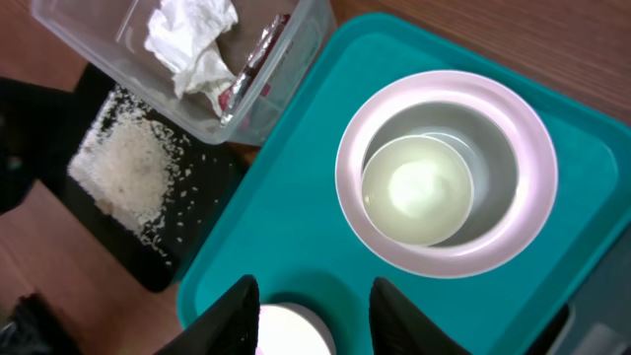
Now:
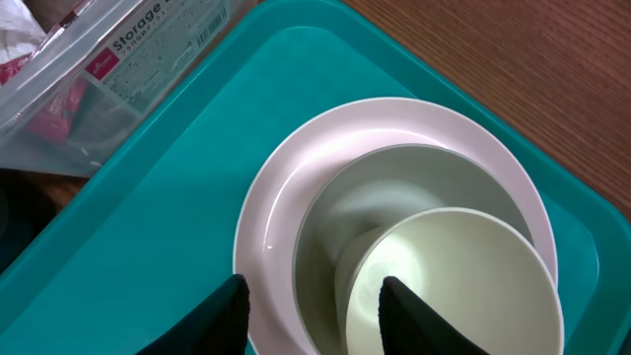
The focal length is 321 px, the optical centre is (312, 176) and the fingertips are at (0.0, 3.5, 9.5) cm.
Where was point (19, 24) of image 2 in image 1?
[223, 74]
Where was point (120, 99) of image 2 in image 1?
[271, 103]
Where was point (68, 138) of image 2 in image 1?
[249, 127]
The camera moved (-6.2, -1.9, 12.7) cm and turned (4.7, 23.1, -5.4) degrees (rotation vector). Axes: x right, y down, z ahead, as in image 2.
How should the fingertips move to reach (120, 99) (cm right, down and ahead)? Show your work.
Match in image 1: (271, 103)
Lens distortion: small, but the parallax is too slight for a reliable depth
Estimated depth ≈ 15.3 cm
Right of the camera = (x - centre x) · depth / focal length = (120 - 312) · 15.3 / 321 = -9.2 cm
Down from the camera = (y - centre y) · depth / focal length = (99 - 176) · 15.3 / 321 = -3.7 cm
Offset = (right, down, depth) - fingertips = (-9.2, -3.7, 15.3) - (0.0, 3.5, 9.5) = (-9.2, -7.2, 5.8) cm
If I closed now, would that point be between the fingertips? no
